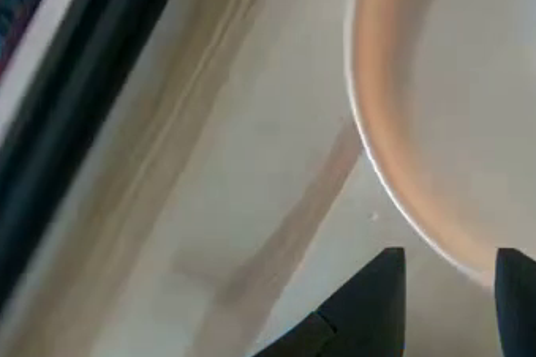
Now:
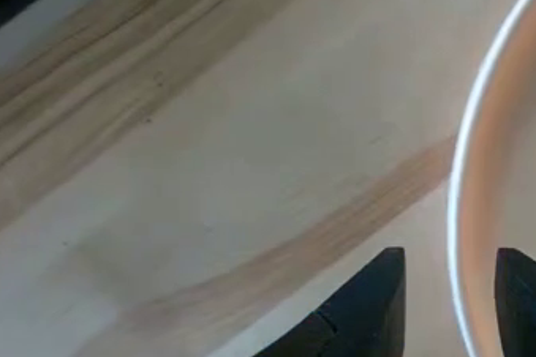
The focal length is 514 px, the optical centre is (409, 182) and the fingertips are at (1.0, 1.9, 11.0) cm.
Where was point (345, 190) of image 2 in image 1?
[308, 172]
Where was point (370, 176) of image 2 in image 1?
[323, 151]
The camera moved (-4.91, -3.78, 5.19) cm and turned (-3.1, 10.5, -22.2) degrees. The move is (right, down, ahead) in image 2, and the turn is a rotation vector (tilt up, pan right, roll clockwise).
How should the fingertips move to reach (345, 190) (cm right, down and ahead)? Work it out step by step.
Same point in image 1: (308, 172)
Lens distortion: small
With the camera's turn undone = (308, 172) rotated by (3.1, -10.5, 22.2) degrees = (225, 85)
Shift in x = 225 - 345 = -120 px
Pixels from centre = 225 - 409 = -184 px
Depth = (focal length × move right - pixels from centre × move ahead) / shift = (514 × (-4.91) - (-184) × 5.19) / (-120) = (-2523.74 - (-954.96)) / (-120) = -1568.78 / (-120) = 13.1 cm
Right of the camera = (x - centre x) × depth / focal length = (345 - 409) × 13.1 / 514 = -1.6 cm
Down from the camera = (y - centre y) × depth / focal length = (190 - 182) × 13.1 / 514 = 0.2 cm
Offset = (right, down, depth) - fingertips = (-1.6, 0.2, 13.1) - (1.0, 1.9, 11.0) = (-2.6, -1.7, 2.1) cm
Between the fingers? no
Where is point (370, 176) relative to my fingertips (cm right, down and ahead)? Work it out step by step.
Same point in image 1: (323, 151)
Lens distortion: small
With the camera's turn undone = (323, 151) rotated by (3.1, -10.5, 22.2) degrees = (248, 71)
Shift in x = 248 - 370 = -122 px
Pixels from centre = 248 - 409 = -161 px
Depth = (focal length × move right - pixels from centre × move ahead) / shift = (514 × (-4.91) - (-161) × 5.19) / (-122) = (-2523.74 - (-835.59)) / (-122) = -1688.15 / (-122) = 13.8 cm
Right of the camera = (x - centre x) × depth / focal length = (370 - 409) × 13.8 / 514 = -1.0 cm
Down from the camera = (y - centre y) × depth / focal length = (176 - 182) × 13.8 / 514 = -0.2 cm
Offset = (right, down, depth) - fingertips = (-1.0, -0.2, 13.8) - (1.0, 1.9, 11.0) = (-2.0, -2.1, 2.8) cm
Between the fingers? no
